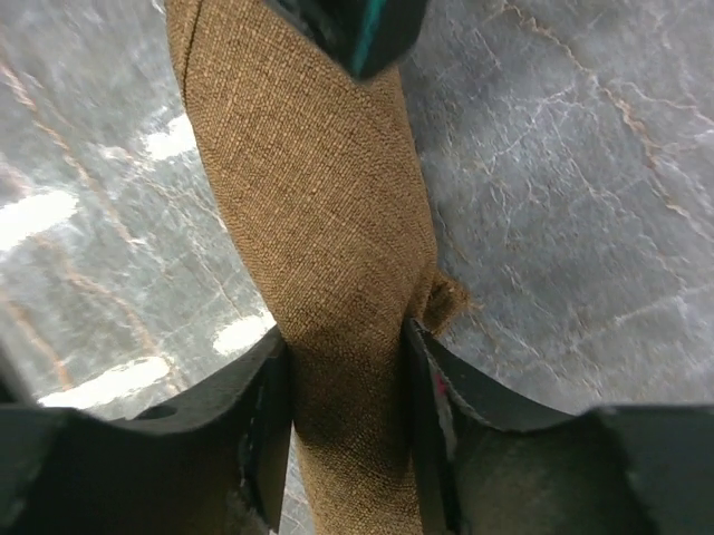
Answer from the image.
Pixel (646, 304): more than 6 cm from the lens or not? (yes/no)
Yes.
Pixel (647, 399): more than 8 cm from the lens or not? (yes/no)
Yes.
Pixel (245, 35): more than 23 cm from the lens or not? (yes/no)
No.
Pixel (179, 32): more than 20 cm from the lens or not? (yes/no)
No.
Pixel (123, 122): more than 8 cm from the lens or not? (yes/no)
Yes.
